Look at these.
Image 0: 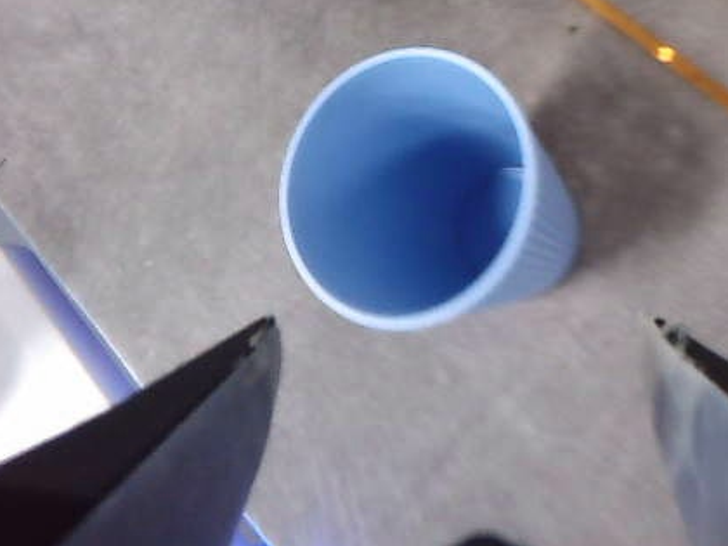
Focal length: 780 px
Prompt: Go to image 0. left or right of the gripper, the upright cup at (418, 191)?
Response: Easy: left.

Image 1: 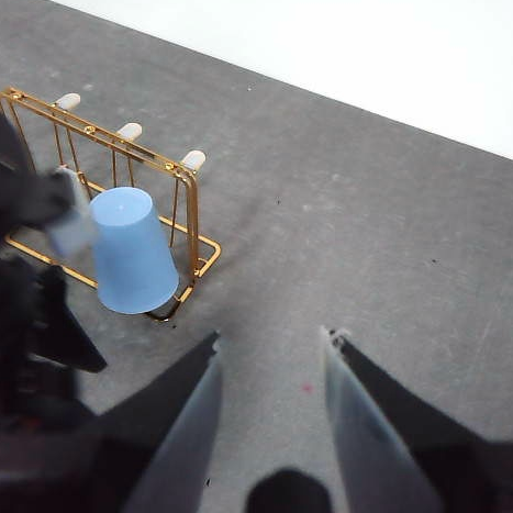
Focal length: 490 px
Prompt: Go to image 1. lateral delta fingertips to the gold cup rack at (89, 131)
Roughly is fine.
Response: Maybe 7 inches left.

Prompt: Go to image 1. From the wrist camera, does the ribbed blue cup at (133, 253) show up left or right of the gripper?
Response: From what I can see, left.

